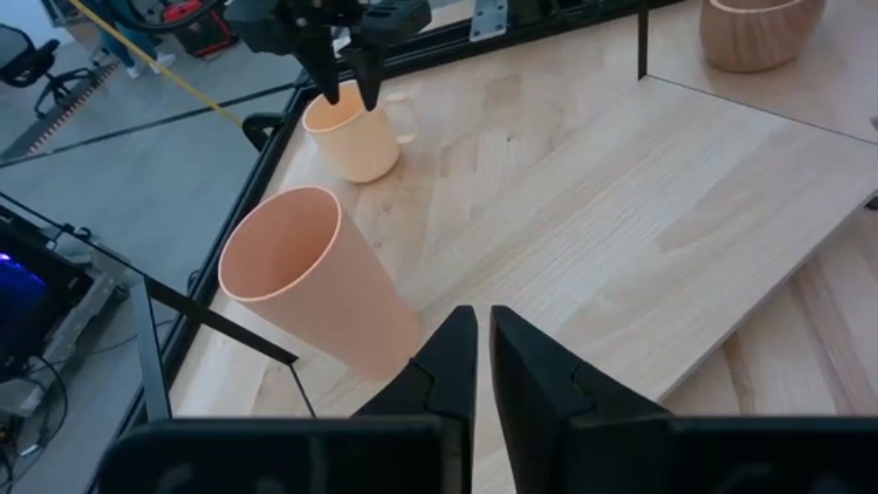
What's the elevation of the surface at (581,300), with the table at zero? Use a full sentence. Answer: The surface at (581,300) is 0.000 meters above the table.
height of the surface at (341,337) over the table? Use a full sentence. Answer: The surface at (341,337) is 0.070 meters above the table.
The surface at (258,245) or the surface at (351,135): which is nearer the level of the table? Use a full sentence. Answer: Of the surface at (258,245) and the surface at (351,135), the surface at (351,135) is lower.
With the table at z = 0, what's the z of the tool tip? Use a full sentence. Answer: The fingertips are 0.174 meters off the table.
